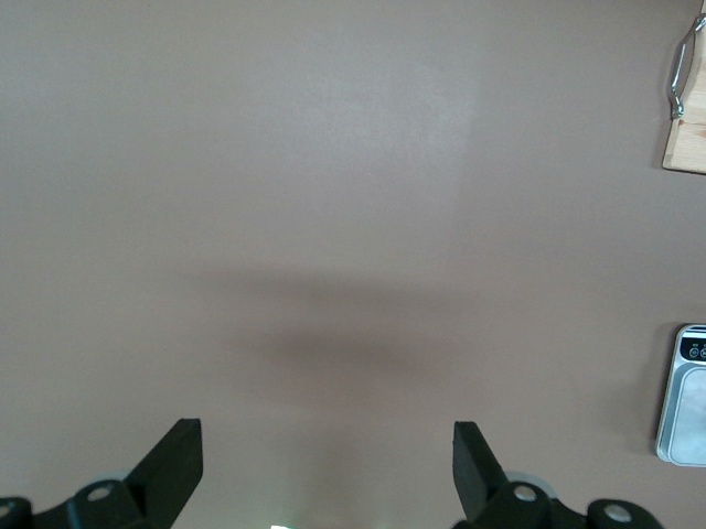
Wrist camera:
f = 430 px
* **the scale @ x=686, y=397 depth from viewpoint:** 56.8 cm.
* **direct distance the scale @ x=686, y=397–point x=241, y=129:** 68.4 cm.
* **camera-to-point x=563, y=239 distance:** 56.2 cm.
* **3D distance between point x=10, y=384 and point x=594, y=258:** 83.1 cm.
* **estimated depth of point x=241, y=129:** 53.8 cm.
